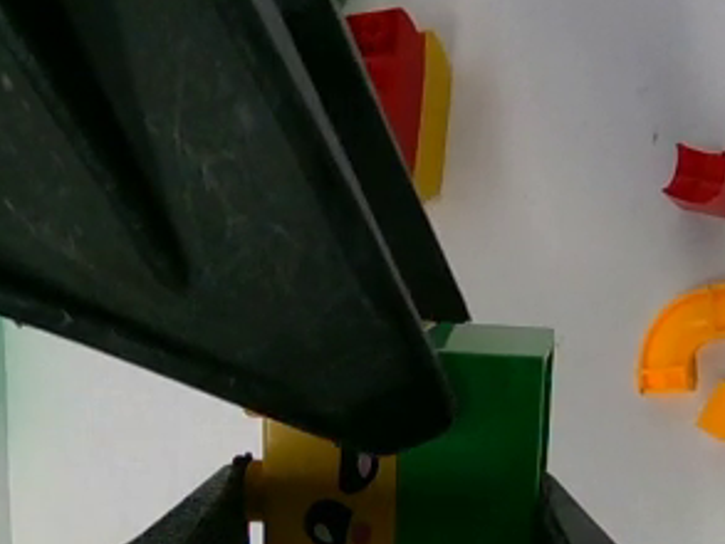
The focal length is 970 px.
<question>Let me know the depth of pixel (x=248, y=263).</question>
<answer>0.113 m</answer>
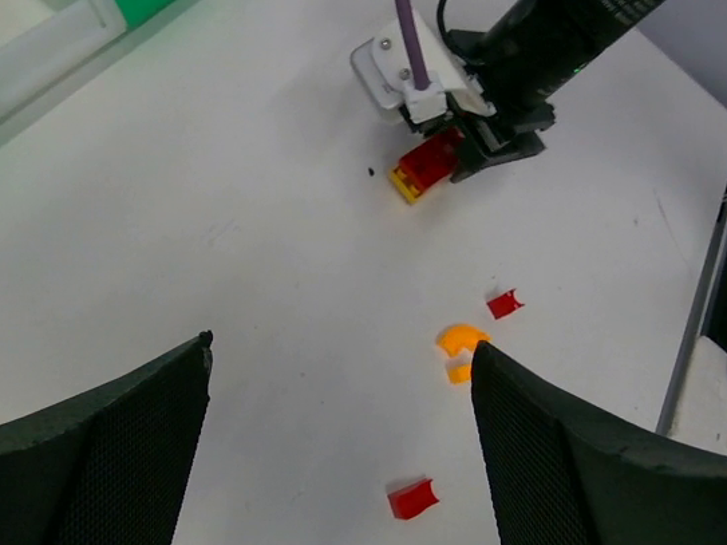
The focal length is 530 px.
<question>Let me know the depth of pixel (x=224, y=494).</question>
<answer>0.311 m</answer>
